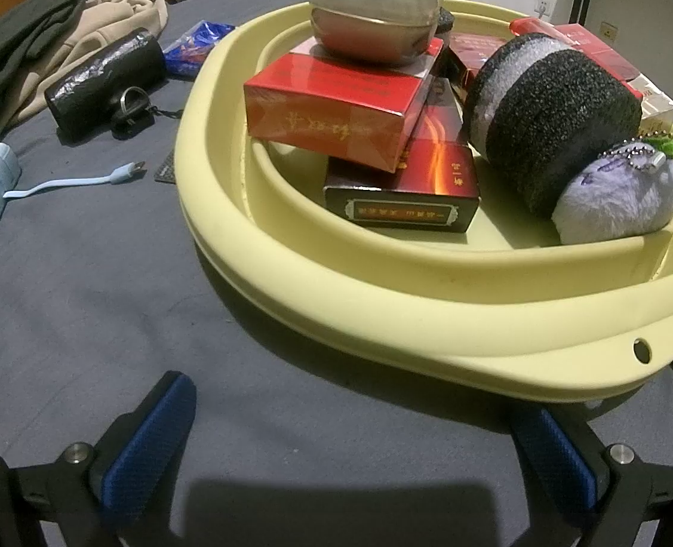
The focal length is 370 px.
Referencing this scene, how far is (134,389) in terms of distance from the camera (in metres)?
0.10

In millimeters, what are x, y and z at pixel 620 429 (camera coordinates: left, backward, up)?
(-95, -87, -53)

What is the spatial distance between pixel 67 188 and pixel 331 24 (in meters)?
0.16

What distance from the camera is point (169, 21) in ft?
0.93

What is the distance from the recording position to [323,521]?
83mm

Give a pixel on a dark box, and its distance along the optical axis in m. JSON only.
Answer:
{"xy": [412, 187], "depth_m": 0.111}

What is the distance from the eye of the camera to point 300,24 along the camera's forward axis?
0.576 ft

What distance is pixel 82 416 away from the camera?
9.4cm

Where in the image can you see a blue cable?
(72, 181)

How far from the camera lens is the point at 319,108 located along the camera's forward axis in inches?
3.83

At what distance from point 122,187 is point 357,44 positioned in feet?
0.41

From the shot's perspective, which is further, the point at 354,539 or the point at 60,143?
the point at 60,143

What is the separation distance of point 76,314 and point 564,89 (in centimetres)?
19.3

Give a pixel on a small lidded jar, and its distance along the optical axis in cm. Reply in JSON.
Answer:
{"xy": [374, 20], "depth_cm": 8.7}

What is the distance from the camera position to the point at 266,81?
0.321 ft

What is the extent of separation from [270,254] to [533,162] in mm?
89

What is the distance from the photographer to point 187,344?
110 millimetres

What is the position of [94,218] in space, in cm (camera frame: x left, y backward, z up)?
(11.2, -14.1, 2.5)

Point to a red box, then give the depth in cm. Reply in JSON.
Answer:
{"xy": [335, 107], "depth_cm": 9.5}

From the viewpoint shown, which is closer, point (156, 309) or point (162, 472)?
point (162, 472)

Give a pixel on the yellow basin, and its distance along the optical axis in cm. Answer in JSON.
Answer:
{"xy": [412, 307], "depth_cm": 7.2}

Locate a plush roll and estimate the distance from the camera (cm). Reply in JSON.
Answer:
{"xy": [562, 140], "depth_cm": 9.6}
